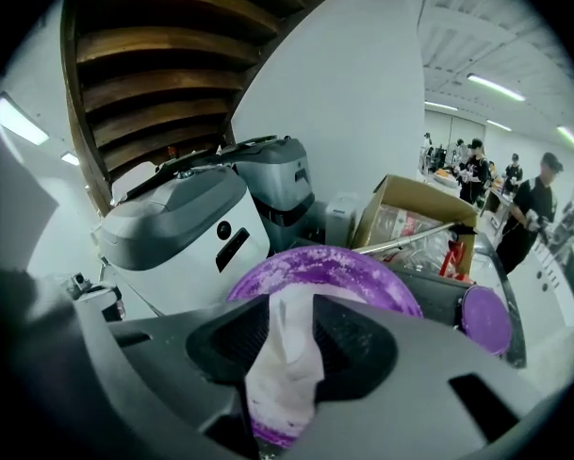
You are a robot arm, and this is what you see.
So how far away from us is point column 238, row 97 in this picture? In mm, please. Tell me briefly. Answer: Point column 238, row 97 lies at roughly 960 millimetres from the camera.
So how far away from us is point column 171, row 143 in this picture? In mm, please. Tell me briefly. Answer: Point column 171, row 143 lies at roughly 933 millimetres from the camera.
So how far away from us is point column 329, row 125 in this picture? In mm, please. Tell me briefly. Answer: Point column 329, row 125 lies at roughly 860 millimetres from the camera.
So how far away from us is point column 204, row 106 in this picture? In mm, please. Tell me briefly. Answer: Point column 204, row 106 lies at roughly 875 millimetres from the camera.
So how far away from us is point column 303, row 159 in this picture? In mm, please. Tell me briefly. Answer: Point column 303, row 159 lies at roughly 889 millimetres from the camera.
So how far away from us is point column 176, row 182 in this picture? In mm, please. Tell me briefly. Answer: Point column 176, row 182 lies at roughly 275 millimetres from the camera.
